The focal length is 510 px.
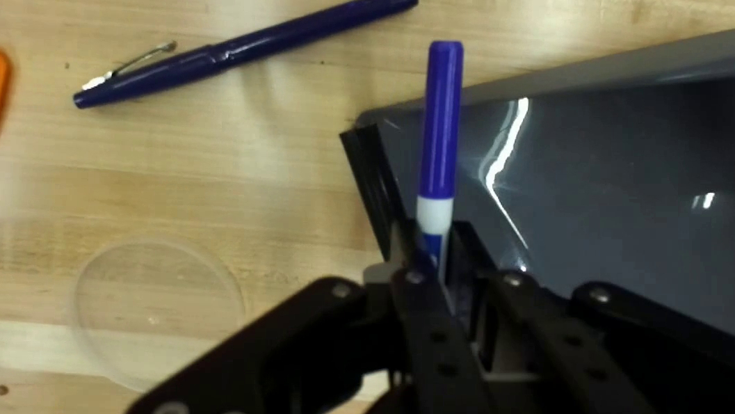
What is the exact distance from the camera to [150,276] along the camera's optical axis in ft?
0.753

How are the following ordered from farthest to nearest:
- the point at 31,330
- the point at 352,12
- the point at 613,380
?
the point at 31,330 → the point at 352,12 → the point at 613,380

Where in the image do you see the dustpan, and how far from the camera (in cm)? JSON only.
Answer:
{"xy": [594, 172], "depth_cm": 21.7}

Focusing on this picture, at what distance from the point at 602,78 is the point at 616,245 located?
0.079m

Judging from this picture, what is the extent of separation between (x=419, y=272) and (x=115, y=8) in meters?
0.161

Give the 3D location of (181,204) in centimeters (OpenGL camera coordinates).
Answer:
(-8.2, 0.1, -22.0)

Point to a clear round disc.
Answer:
(156, 312)

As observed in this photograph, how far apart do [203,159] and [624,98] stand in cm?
17.5

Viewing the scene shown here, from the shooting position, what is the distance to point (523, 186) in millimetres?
218

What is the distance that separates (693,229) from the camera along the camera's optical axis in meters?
0.228

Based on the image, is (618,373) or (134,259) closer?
(618,373)

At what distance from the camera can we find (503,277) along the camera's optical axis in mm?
129

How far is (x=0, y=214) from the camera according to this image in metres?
0.218

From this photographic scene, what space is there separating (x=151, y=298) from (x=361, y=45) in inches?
5.83

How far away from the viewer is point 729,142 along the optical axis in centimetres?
21.7

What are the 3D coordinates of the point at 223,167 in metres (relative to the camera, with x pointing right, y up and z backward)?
(-0.062, 0.017, -0.216)

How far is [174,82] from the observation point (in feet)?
0.640

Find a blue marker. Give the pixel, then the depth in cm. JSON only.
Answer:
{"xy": [441, 124], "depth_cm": 15.6}

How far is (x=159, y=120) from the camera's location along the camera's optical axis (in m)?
0.209

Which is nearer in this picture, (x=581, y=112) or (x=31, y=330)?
(x=581, y=112)

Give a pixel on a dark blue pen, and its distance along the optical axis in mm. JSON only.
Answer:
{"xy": [288, 36], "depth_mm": 195}
